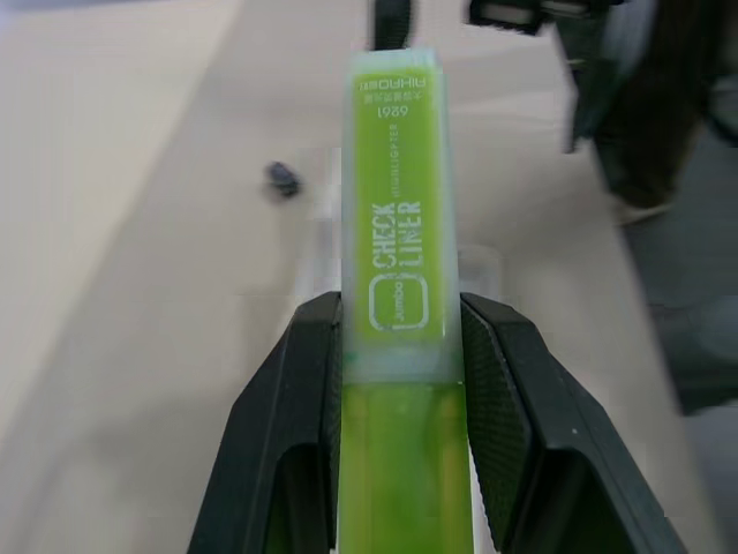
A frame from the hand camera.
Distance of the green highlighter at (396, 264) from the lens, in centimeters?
9.0 cm

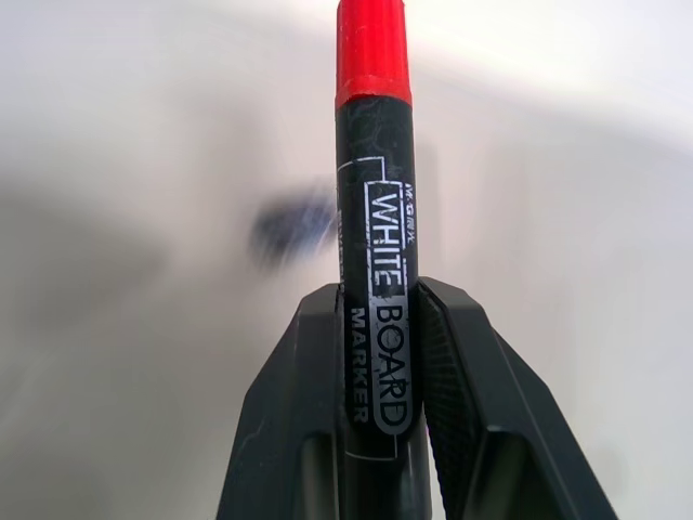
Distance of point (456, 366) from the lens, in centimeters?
6.6 cm

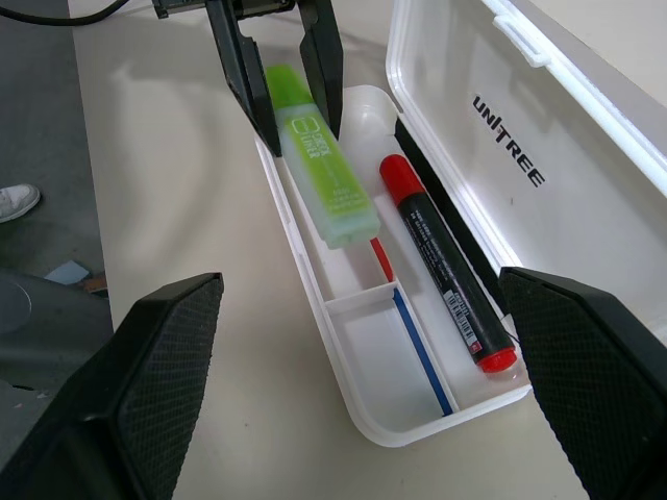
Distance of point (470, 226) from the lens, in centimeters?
20.7 cm

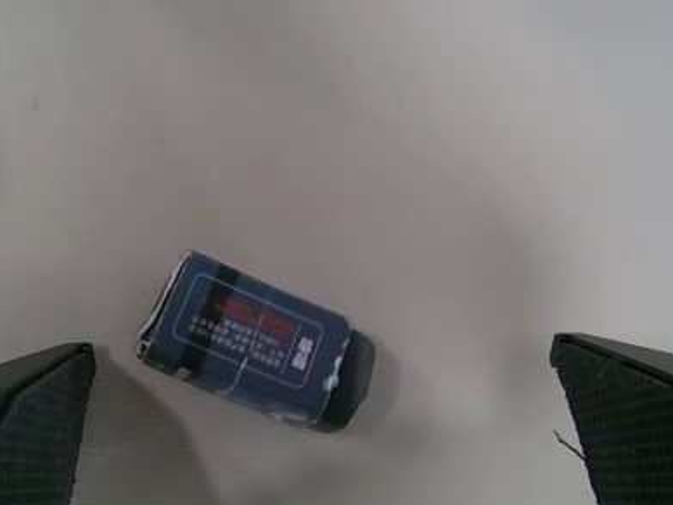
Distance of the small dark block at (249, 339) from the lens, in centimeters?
9.9 cm

